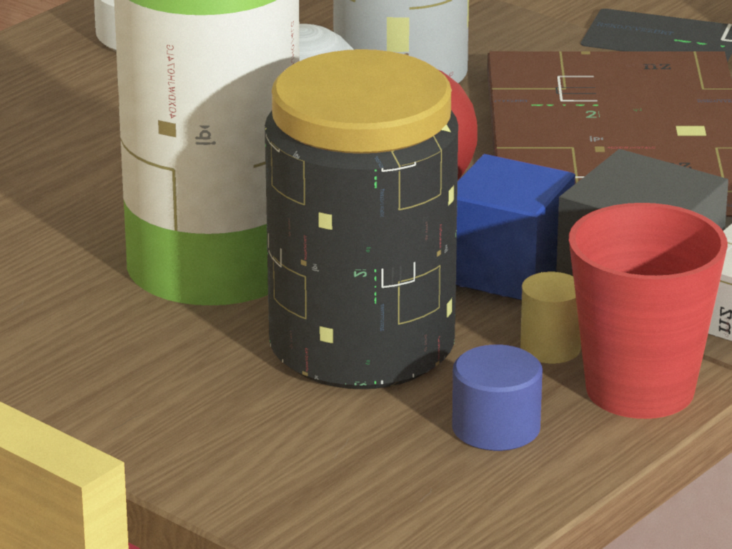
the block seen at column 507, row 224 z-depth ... 139 cm
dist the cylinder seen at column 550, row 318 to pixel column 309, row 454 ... 14 cm
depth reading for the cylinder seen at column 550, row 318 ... 135 cm
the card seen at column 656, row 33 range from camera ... 168 cm
